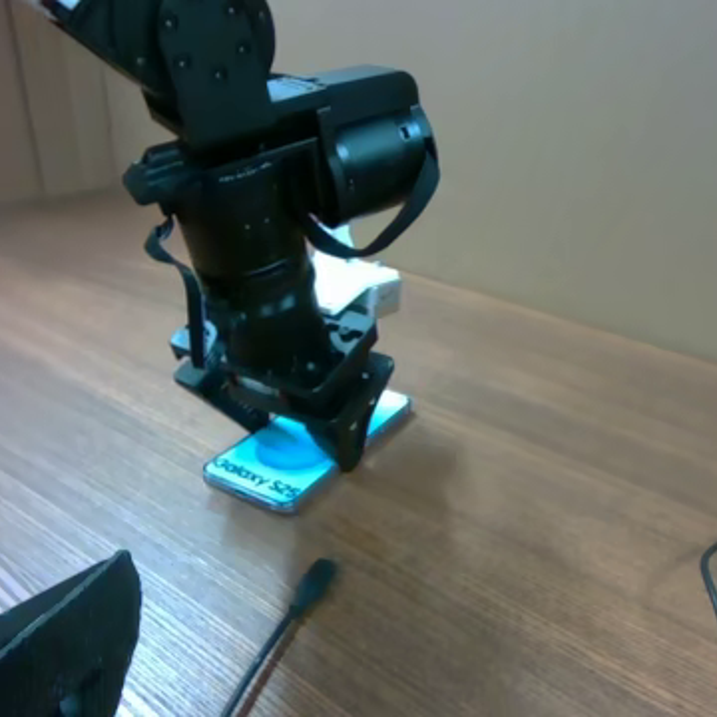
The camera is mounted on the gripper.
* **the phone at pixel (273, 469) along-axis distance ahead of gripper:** 25.0 centimetres.
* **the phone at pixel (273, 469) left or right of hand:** Left.
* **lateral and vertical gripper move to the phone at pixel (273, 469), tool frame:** Left: 10.8 centimetres; down: 15.0 centimetres.
